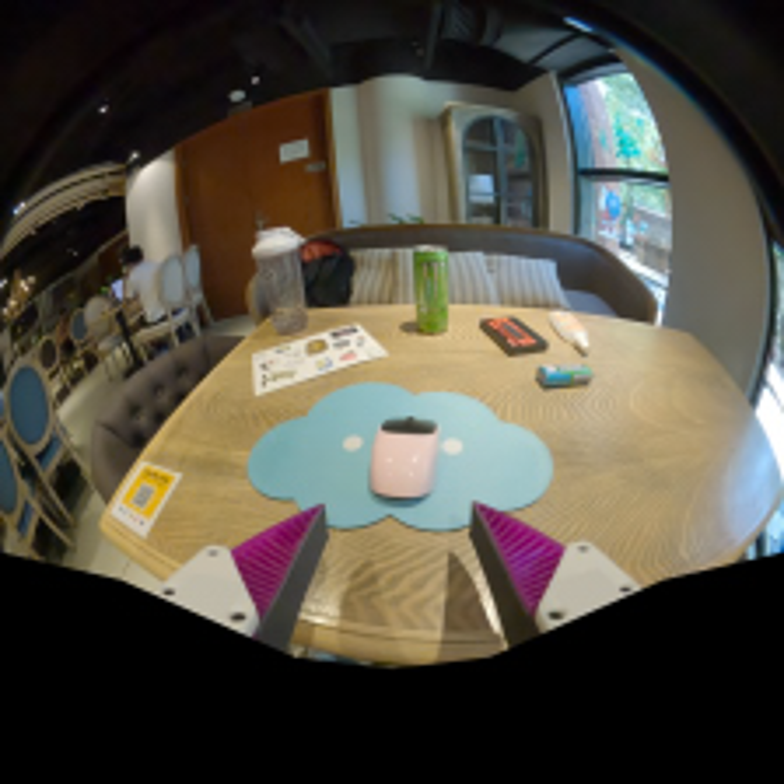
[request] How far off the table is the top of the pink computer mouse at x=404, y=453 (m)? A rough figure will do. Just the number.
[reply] 0.03
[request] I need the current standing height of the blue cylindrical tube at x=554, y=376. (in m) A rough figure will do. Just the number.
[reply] 0.02
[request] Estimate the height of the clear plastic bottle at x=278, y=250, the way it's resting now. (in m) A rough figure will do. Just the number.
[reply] 0.20
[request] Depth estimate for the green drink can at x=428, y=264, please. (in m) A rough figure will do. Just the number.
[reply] 0.46
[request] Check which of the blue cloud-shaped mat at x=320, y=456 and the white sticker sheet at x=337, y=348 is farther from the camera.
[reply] white sticker sheet
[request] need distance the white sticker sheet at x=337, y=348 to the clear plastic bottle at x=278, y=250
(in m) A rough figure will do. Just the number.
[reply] 0.21
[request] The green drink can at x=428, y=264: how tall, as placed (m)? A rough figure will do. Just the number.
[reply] 0.15
